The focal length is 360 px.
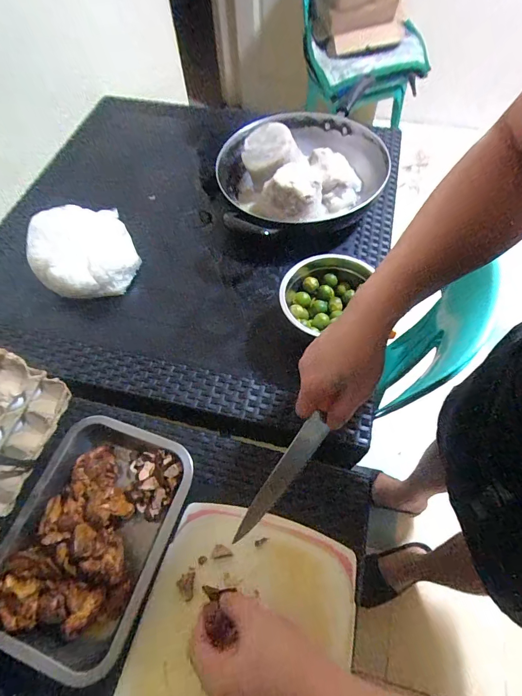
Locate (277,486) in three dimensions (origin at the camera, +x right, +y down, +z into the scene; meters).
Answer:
(0.019, 0.164, 0.424)

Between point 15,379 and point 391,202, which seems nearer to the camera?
point 15,379

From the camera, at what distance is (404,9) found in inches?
59.73

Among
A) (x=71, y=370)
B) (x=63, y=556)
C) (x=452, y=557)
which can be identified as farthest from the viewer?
(x=452, y=557)

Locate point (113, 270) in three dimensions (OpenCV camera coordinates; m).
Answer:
(-0.258, -0.134, 0.626)

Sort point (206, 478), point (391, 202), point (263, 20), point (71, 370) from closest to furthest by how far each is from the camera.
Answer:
point (206, 478) → point (71, 370) → point (391, 202) → point (263, 20)

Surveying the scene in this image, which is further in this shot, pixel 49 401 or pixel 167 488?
pixel 49 401

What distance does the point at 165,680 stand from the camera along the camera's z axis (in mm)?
386

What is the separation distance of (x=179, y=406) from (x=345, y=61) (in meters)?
1.61

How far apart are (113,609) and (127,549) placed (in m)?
0.06

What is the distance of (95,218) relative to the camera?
64.0 centimetres

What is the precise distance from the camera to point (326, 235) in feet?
2.16

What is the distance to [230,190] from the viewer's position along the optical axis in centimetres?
75.1

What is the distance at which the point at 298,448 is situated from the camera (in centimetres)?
43.7

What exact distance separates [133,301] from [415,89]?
75.79 inches

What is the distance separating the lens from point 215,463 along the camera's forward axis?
1.654 ft

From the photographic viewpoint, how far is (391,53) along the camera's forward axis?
4.807 feet

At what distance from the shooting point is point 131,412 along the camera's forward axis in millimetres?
539

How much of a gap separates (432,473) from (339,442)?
606 mm

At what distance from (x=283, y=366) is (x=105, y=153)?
2.378ft

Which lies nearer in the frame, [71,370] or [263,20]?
[71,370]

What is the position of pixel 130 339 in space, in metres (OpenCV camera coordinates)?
(-0.221, -0.014, 0.607)

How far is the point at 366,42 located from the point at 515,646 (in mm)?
2148
